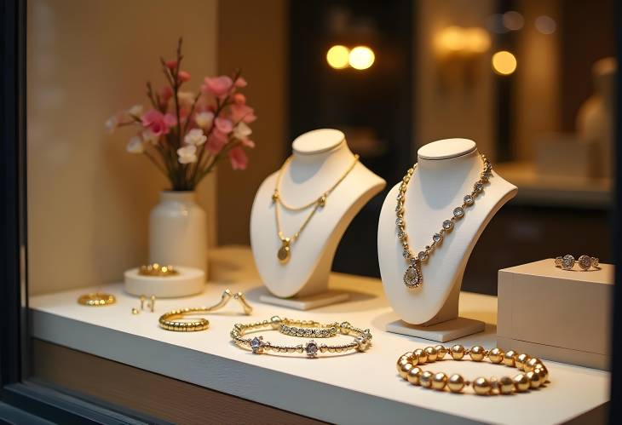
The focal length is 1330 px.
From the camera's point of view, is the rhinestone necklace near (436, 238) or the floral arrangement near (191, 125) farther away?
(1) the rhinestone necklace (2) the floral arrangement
2
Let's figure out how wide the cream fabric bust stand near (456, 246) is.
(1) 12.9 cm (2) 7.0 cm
1
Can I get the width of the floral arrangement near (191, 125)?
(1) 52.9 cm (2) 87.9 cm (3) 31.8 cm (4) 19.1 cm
4
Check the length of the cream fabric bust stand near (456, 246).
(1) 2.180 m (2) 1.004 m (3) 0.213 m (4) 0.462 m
3
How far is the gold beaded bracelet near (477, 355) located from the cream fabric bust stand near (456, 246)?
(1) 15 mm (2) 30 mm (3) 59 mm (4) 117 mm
4
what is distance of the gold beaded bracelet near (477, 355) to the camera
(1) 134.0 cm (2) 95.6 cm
1
